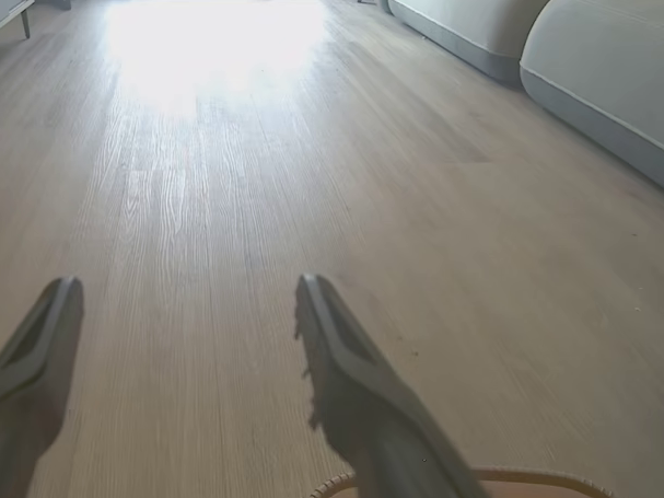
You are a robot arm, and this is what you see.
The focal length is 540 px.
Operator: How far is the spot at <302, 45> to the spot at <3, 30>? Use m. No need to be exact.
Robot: 1.46 m
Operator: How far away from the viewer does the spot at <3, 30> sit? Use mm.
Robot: 2266 mm
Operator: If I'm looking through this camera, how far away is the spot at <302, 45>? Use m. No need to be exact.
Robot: 2.25 m
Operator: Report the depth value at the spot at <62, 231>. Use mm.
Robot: 1000 mm
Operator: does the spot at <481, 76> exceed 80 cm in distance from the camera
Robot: Yes
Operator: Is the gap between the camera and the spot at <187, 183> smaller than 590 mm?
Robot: No
